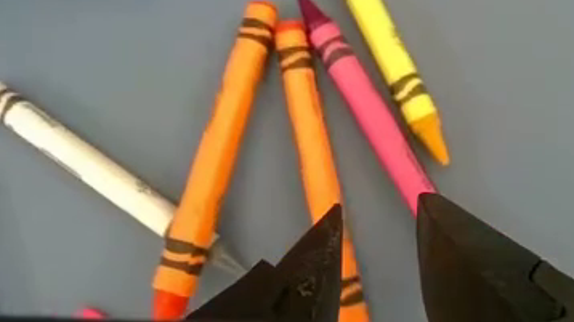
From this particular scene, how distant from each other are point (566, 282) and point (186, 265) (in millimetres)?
82

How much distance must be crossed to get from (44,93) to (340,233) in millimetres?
103

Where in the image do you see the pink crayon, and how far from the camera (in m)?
(366,122), 0.131 m

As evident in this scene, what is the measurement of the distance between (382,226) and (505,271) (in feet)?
0.210

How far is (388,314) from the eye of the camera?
0.130 metres

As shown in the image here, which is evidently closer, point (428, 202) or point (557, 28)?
point (428, 202)

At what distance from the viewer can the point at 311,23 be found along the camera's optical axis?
137 millimetres

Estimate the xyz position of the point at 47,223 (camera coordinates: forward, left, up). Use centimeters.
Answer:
(14.2, 6.3, -1.6)

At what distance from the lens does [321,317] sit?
0.216ft

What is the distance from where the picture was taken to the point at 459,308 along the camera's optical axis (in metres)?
0.077

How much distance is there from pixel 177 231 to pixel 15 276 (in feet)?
0.164

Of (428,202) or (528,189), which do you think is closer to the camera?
(428,202)

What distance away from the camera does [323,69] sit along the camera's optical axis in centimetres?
14.0

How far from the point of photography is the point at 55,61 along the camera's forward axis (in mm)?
150

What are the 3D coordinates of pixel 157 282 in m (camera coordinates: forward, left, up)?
(0.122, 0.029, -0.028)

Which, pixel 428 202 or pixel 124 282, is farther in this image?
pixel 124 282

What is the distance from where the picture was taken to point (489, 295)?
0.066 metres

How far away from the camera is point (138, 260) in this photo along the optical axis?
0.454ft
